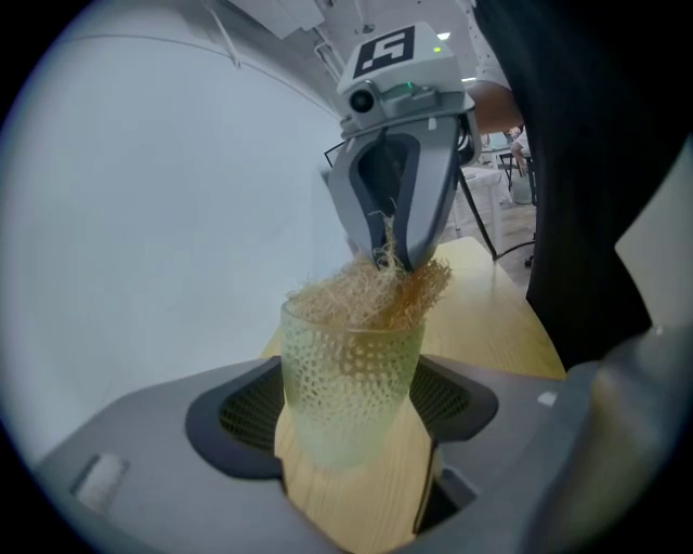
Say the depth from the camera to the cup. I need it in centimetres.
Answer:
5.7
